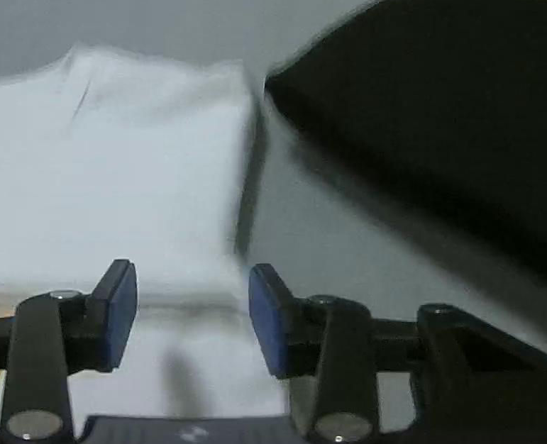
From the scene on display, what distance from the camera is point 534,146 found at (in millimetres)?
187

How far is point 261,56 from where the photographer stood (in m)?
0.306

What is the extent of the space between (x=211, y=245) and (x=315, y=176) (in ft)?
0.228

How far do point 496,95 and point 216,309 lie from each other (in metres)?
0.144

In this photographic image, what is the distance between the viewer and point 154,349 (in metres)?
0.189

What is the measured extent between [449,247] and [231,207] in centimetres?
9.8

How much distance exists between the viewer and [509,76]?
209mm

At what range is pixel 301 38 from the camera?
0.319 meters

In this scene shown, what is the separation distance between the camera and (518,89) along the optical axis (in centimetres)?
20.4

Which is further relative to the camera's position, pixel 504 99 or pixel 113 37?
pixel 113 37

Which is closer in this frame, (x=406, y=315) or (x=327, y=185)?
(x=406, y=315)

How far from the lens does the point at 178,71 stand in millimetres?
275

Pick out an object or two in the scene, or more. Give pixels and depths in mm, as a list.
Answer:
- shirt (45, 158): 240 mm
- folded black garment (506, 137): 192 mm

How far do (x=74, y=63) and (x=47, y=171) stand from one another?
7.6 centimetres

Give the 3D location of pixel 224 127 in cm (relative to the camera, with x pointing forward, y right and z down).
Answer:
(23.6, -2.2, -4.3)

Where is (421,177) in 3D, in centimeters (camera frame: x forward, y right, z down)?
(19.5, 5.6, -1.6)

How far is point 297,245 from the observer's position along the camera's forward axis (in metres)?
0.226

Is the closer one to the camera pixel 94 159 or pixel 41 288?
pixel 41 288
